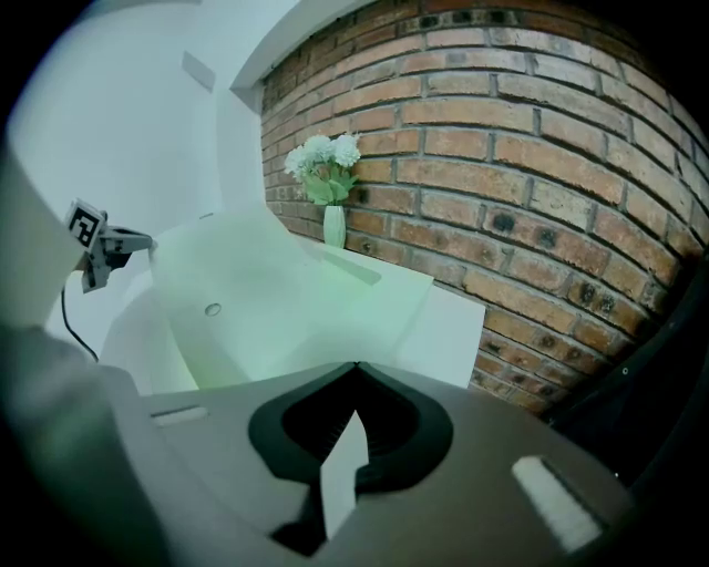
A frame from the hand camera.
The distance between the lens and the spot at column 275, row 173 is 56.1 cm.
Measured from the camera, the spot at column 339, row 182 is 32.7 cm away.
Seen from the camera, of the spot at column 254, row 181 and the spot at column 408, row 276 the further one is the spot at column 254, row 181.
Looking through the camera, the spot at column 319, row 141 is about 27.0 cm away.
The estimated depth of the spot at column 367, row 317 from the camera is 16.8 cm.
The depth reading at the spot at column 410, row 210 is 31.0 cm.
